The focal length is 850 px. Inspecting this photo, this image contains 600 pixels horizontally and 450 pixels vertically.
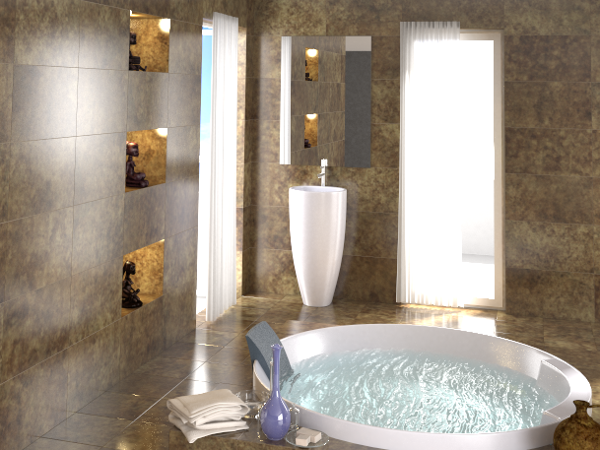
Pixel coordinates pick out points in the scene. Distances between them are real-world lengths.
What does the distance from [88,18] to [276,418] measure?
2191mm

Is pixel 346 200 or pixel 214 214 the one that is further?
pixel 346 200

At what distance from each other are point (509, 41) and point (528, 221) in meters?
1.38

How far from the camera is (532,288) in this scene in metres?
6.86

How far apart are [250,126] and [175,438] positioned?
11.4 ft

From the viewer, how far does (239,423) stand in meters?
4.22

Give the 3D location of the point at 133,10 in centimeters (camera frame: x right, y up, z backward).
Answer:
(-99, 125, -490)

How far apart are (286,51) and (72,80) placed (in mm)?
3041

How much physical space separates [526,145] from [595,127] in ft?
1.71

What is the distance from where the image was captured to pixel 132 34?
5.11 m

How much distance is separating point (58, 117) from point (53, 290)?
2.81 feet

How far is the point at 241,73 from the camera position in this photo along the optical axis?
23.0ft

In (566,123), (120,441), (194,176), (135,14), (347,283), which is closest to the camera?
(120,441)

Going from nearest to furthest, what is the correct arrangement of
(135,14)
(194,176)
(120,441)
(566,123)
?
1. (120,441)
2. (135,14)
3. (194,176)
4. (566,123)

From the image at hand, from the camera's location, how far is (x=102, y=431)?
4.50 m

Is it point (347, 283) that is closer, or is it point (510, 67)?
point (510, 67)

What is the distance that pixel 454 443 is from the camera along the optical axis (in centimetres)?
405

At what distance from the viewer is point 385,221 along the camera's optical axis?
279 inches

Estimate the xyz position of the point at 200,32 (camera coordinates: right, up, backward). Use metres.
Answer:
(-0.71, 1.36, -5.95)

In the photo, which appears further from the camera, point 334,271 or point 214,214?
point 334,271

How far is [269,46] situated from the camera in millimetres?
7114

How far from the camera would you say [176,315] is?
5.96 m

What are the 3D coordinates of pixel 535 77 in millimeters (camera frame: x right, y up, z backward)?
(1827, 1134, -6604)
